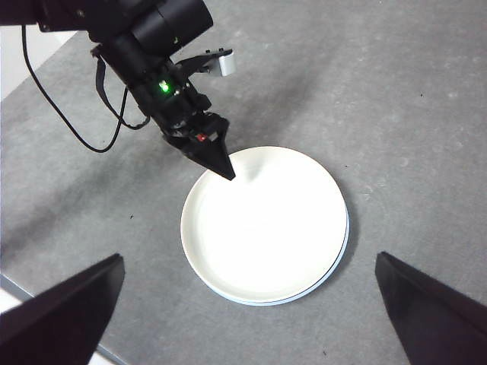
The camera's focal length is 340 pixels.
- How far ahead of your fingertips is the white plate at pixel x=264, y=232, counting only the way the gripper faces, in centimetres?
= 27.8
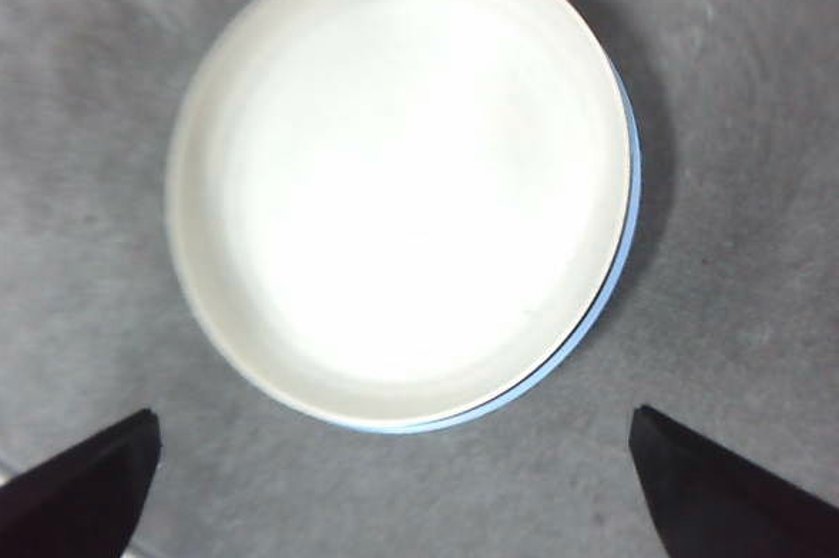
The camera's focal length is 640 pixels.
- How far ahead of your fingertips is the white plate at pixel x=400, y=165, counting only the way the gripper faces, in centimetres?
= 18.8
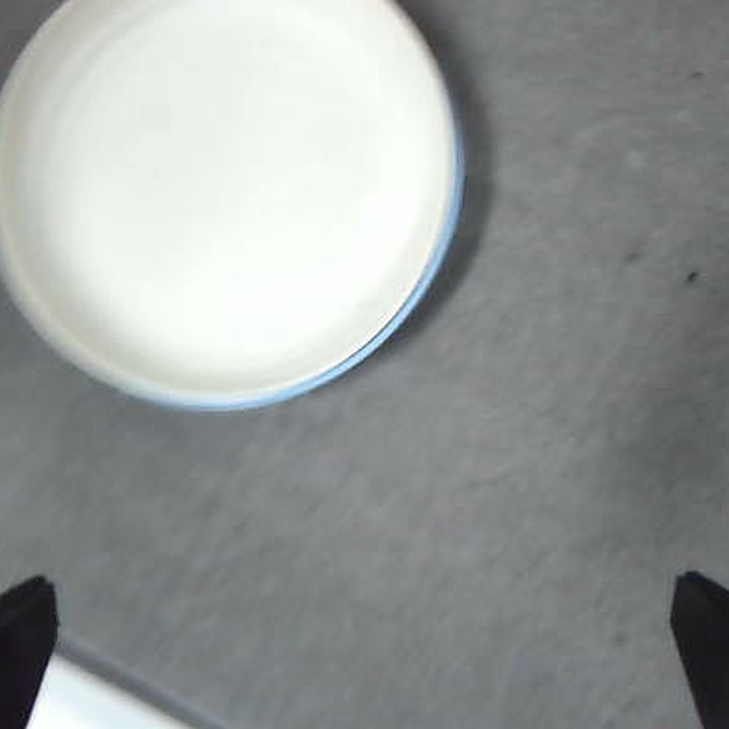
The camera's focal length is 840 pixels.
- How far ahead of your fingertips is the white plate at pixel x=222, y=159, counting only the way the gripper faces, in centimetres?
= 29.2
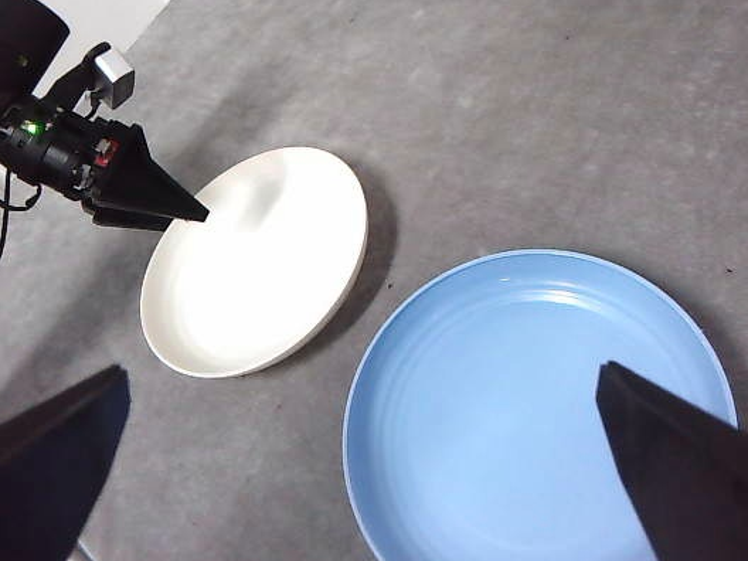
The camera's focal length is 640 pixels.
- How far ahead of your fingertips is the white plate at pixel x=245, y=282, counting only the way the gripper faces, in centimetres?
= 34.4
